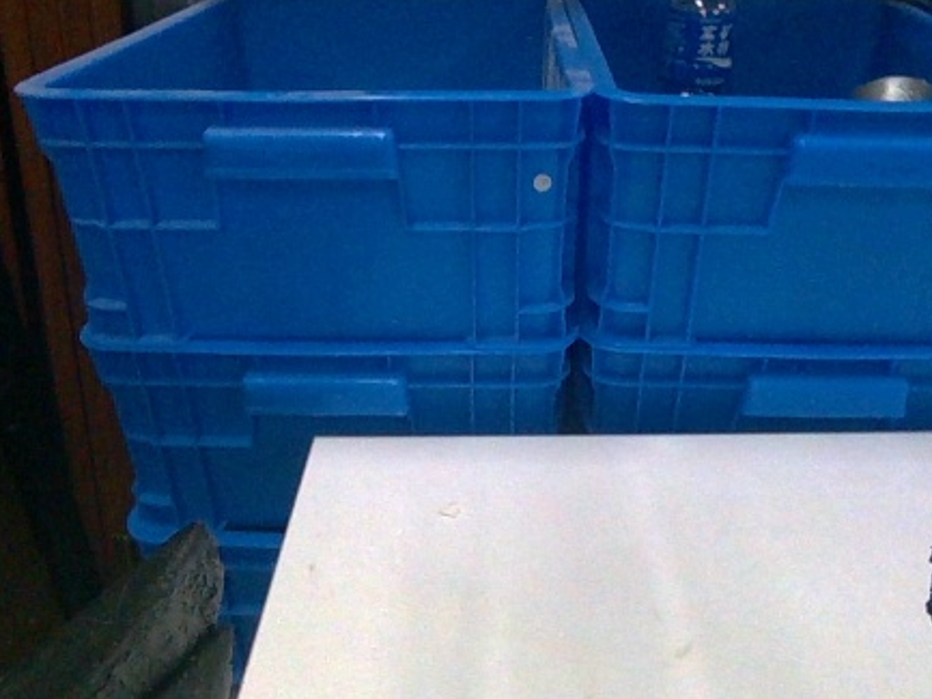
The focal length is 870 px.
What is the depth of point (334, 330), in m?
0.534
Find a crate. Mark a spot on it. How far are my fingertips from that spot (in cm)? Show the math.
Where the fingertips would meet: pixel (586, 555), depth ≈ 10.0 cm
Crate: pixel (343, 158), depth ≈ 46.2 cm
Ahead = object depth - fingertip depth = 46.2 - 10.0 = 36.2 cm
Right of the fingertips ≈ -9.8 cm
Down from the fingertips ≈ -13.0 cm
Straight-line distance = √(ahead² + right² + down²) = √(36.2² + (-9.8)² + (-13.0)²) = 39.7 cm
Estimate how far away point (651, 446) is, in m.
0.545
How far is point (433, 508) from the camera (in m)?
0.493
